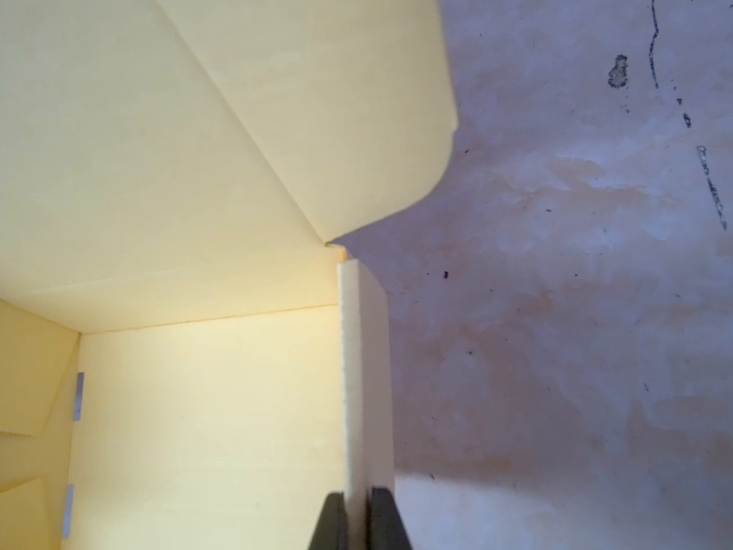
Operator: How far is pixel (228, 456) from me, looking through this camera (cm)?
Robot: 17.2 centimetres
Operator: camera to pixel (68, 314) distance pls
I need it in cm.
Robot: 19.5 centimetres
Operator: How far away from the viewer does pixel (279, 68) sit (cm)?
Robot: 6.9 centimetres
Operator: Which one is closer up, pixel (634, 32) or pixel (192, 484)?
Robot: pixel (192, 484)
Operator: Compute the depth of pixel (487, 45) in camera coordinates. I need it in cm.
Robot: 28.1 centimetres
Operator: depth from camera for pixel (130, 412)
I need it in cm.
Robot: 19.7 centimetres
